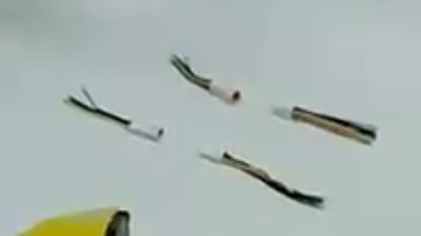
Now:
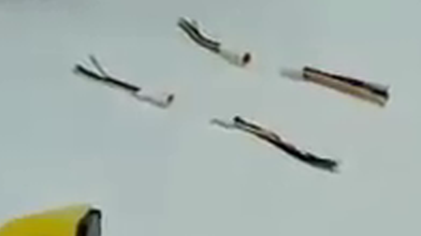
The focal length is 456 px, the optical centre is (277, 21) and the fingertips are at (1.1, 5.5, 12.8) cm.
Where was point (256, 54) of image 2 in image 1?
[246, 92]
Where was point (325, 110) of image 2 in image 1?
[312, 149]
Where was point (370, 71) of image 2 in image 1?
[357, 114]
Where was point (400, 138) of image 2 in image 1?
[386, 176]
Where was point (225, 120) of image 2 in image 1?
[213, 155]
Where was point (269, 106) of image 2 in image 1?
[258, 143]
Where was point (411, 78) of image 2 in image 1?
[398, 118]
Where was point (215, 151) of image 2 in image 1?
[203, 185]
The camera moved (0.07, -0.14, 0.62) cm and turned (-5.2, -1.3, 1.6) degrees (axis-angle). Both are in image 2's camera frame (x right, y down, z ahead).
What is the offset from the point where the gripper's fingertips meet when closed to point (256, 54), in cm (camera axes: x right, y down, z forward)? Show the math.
Match in image 1: (246, 92)
Lens distortion: small
Corrected for the turn = (246, 92) rotated by (5.2, 1.3, -1.6) degrees = (258, 51)
Shift in y = 51 - 54 = -3 px, too small to triangulate
Depth by eye ≈ 36.8 cm
Right of the camera = (x - centre x) × depth / focal length = (256 - 277) × 36.8 / 456 = -1.7 cm
Down from the camera = (y - centre y) × depth / focal length = (54 - 21) × 36.8 / 456 = 2.7 cm
From the fingertips = (right, down, depth) - fingertips = (-1.7, 2.7, 36.8) - (1.1, 5.5, 12.8) = (-2.8, -2.8, 24.0) cm
Is that point where the fingertips would close? no
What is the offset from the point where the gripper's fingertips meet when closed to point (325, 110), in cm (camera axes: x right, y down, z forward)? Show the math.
Match in image 1: (312, 149)
Lens distortion: small
Corrected for the turn = (312, 149) rotated by (5.2, 1.3, -1.6) degrees = (325, 104)
Shift in y = 104 - 110 = -6 px, too small to triangulate
Depth by eye ≈ 30.9 cm
Right of the camera = (x - centre x) × depth / focal length = (325 - 277) × 30.9 / 456 = 3.3 cm
Down from the camera = (y - centre y) × depth / focal length = (110 - 21) × 30.9 / 456 = 6.0 cm
From the fingertips = (right, down, depth) - fingertips = (3.3, 6.0, 30.9) - (1.1, 5.5, 12.8) = (2.2, 0.5, 18.1) cm
Is that point where the fingertips would close? no
